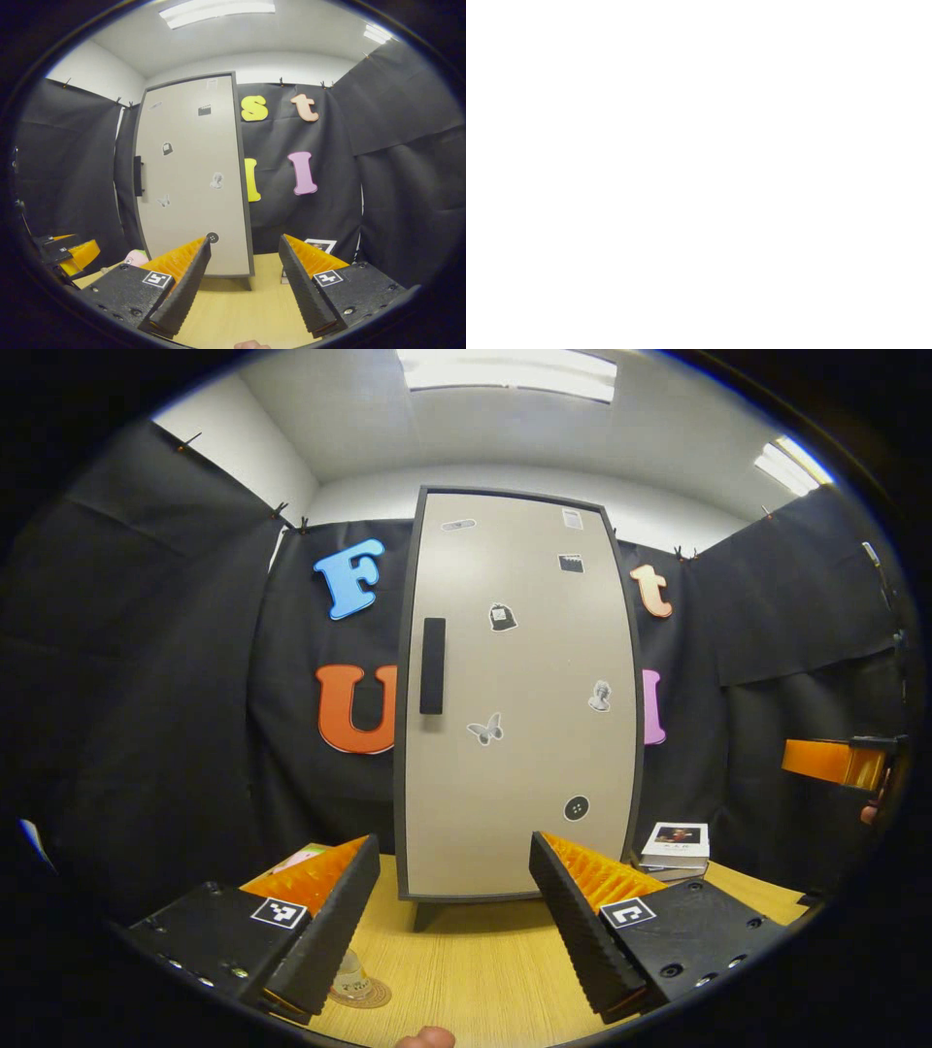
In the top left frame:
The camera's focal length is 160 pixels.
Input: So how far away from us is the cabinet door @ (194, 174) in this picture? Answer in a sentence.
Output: The estimated depth of the cabinet door @ (194, 174) from the camera is 17 in.
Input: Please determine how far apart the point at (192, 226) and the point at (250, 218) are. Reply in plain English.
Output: Straight-line distance, the point at (192, 226) to the point at (250, 218): 25 in.
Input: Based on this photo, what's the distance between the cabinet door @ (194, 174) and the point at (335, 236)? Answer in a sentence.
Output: The vector from the cabinet door @ (194, 174) to the point at (335, 236) has a length of 42 in.
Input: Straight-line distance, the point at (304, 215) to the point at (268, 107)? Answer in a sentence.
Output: The point at (268, 107) lies at a distance from the point at (304, 215) of about 37 in.
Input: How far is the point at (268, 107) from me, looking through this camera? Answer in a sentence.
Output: The point at (268, 107) has a depth from the camera of 42 in.
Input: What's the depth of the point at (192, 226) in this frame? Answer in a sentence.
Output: The camera is separated from the point at (192, 226) by 17 in.
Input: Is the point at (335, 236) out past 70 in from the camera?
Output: no
